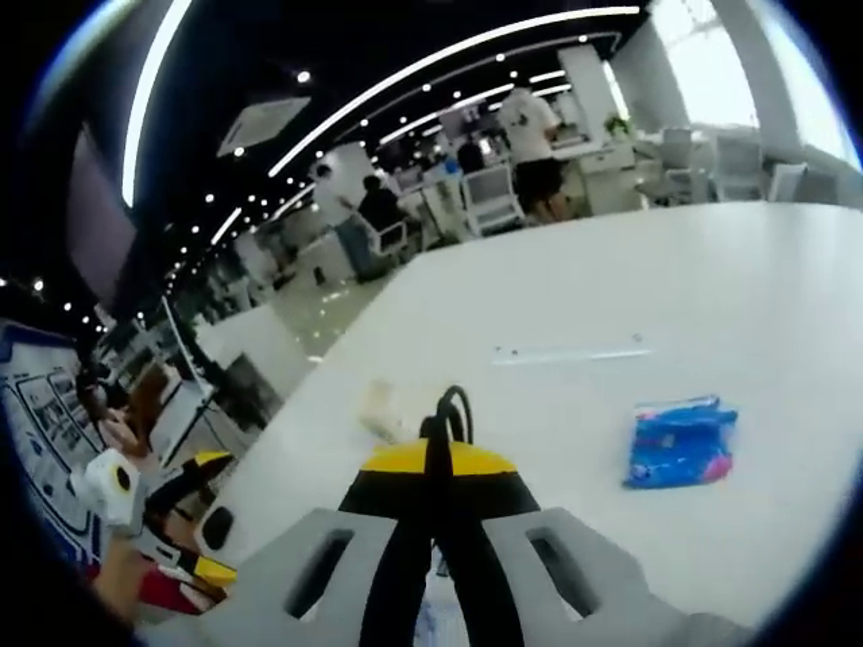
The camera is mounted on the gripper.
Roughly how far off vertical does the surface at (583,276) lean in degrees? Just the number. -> 90
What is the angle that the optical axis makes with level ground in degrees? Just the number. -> 28
